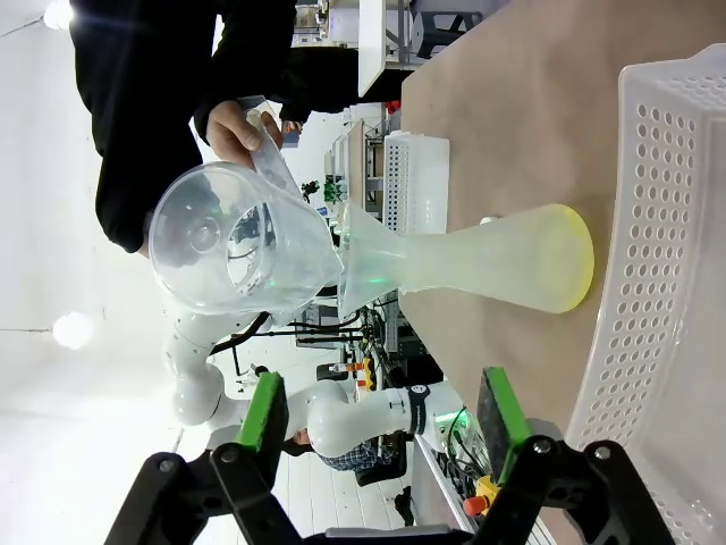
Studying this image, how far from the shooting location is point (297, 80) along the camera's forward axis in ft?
5.54

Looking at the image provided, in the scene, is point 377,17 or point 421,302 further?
point 377,17

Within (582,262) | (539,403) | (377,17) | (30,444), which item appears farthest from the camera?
(30,444)

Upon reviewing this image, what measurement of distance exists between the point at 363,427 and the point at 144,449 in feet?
10.86

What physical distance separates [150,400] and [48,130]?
10.635 ft

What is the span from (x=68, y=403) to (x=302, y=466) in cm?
273.4

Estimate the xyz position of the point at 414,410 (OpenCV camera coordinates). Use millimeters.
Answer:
(116, 313, 939)

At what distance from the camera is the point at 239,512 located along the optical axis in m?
0.07

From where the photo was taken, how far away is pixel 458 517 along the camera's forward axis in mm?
869

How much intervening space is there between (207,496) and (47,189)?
506.0 cm

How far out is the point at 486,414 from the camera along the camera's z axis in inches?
4.97

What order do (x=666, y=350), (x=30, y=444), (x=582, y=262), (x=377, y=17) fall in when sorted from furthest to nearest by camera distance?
(x=30, y=444) > (x=377, y=17) > (x=582, y=262) > (x=666, y=350)

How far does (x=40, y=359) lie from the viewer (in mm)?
3851

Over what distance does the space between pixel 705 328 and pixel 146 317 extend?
15.974 ft

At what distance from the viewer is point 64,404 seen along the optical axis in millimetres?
3452

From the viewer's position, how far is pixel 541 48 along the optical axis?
1.204ft

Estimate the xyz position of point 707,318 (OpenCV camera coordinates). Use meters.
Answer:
(0.227, 0.026, 0.204)

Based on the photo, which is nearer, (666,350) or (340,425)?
(666,350)

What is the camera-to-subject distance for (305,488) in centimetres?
298.7

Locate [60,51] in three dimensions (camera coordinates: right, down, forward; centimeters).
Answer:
(-346.9, -258.1, 318.1)

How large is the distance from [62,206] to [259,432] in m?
4.96

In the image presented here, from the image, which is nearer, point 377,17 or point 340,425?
point 340,425

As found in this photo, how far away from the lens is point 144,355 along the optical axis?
428.9cm
